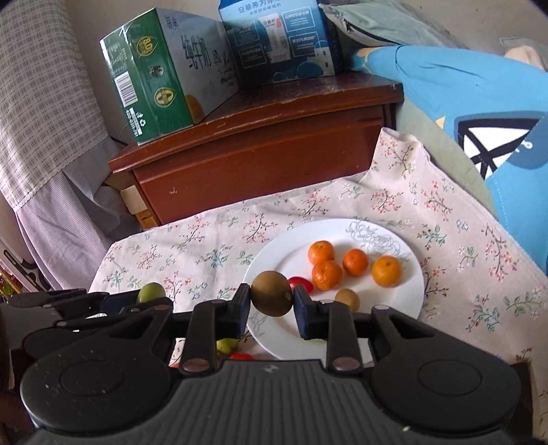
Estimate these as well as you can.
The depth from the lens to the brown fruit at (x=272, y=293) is 13.3 cm.
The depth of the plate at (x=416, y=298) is 22.2 cm.
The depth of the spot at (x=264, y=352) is 23.9 cm.
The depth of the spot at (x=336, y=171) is 40.7 cm.
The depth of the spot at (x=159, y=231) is 45.7 cm.
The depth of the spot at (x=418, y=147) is 29.9 cm.
